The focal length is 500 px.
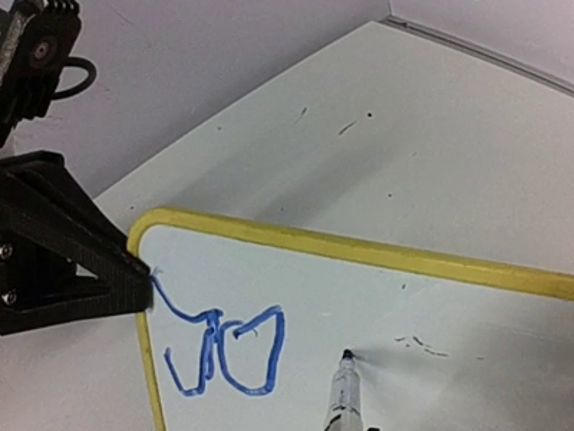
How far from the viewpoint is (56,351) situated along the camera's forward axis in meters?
0.399

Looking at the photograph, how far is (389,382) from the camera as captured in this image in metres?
0.147

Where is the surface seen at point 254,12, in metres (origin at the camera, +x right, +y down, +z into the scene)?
(-0.042, -0.245, 0.567)

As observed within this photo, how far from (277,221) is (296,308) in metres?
0.281

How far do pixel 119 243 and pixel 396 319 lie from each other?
11.2 centimetres

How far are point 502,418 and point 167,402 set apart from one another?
0.142 meters

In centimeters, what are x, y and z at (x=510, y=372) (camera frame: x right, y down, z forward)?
(6.3, 4.5, 12.7)

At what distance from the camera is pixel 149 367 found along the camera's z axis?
0.666ft

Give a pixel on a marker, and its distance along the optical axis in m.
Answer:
[339, 408], 0.113 m

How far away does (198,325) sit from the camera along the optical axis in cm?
18.1

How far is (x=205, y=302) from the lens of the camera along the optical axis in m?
0.175

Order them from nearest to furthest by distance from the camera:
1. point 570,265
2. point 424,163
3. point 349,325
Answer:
point 349,325 < point 570,265 < point 424,163

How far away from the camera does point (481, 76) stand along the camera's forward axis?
20.09 inches

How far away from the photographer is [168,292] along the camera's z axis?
0.601 ft

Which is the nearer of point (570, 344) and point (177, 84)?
point (570, 344)

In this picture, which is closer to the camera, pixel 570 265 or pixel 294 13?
pixel 570 265

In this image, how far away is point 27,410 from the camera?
1.194ft

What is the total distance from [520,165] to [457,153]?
0.199ft
